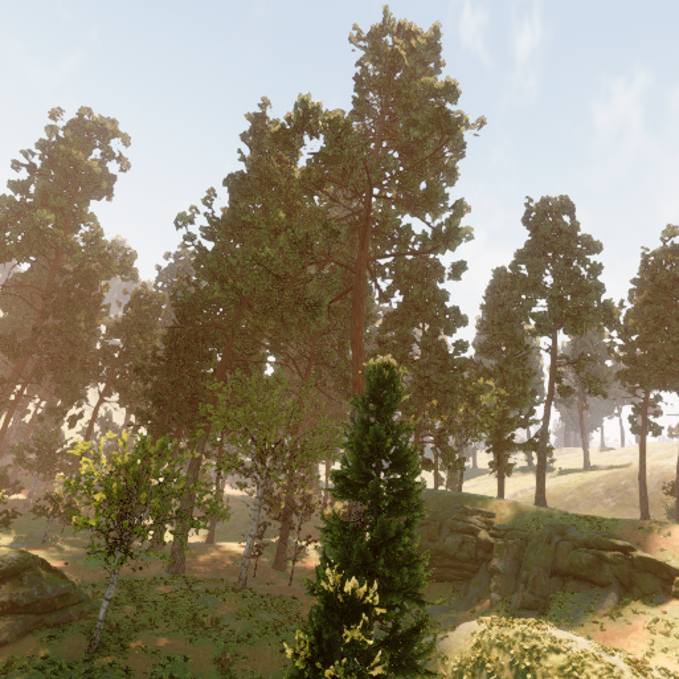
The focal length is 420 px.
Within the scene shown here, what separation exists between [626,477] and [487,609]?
31.5 metres

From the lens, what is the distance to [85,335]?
51521 millimetres

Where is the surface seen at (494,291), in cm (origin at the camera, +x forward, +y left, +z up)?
(5839, -2139, 672)

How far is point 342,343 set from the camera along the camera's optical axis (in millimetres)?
43676

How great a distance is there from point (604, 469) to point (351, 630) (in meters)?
69.1

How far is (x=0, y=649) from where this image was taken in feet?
66.6

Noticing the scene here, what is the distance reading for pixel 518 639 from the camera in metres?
17.8

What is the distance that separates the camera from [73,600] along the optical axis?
80.7ft

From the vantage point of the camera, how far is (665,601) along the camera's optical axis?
74.4 ft

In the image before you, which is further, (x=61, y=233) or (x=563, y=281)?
(x=61, y=233)

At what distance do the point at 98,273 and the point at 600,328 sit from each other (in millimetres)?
57972

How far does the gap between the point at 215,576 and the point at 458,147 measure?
41.9 metres

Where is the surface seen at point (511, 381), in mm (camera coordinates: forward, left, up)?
(50527, -20456, -4902)

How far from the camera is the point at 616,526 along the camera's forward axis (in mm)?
29080

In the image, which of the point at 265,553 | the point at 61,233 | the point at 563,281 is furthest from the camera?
the point at 61,233

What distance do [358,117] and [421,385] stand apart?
26371 mm

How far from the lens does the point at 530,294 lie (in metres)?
41.2

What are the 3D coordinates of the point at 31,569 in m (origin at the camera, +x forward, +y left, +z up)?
(23.26, 16.77, -12.47)

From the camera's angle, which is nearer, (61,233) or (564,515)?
(564,515)

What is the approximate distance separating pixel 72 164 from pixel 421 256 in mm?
52439

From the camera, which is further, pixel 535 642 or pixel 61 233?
pixel 61 233

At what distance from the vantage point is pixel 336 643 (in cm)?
1437

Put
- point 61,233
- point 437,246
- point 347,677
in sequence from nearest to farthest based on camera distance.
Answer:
point 347,677
point 437,246
point 61,233
